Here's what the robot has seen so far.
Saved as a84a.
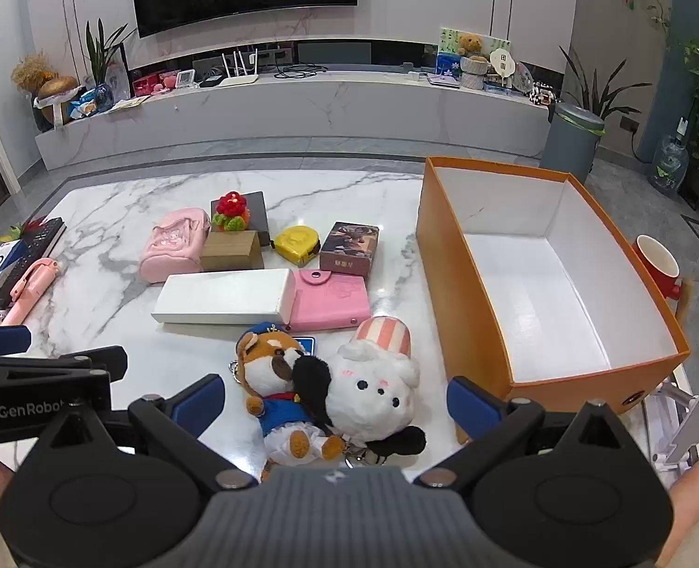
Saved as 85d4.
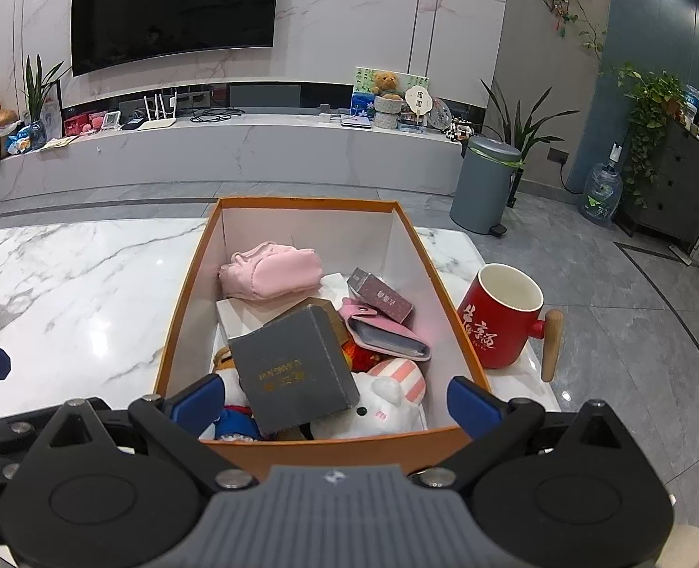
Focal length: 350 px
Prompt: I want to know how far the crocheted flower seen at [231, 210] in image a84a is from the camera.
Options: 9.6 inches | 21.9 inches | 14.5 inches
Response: 14.5 inches

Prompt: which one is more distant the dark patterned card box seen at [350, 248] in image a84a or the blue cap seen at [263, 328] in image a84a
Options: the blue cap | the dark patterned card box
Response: the dark patterned card box

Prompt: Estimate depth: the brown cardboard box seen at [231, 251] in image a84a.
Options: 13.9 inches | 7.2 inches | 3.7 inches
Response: 13.9 inches

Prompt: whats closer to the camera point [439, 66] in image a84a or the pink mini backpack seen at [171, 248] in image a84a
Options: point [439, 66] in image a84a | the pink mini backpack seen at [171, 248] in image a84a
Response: the pink mini backpack seen at [171, 248] in image a84a

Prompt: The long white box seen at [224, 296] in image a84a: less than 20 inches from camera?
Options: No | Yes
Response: Yes

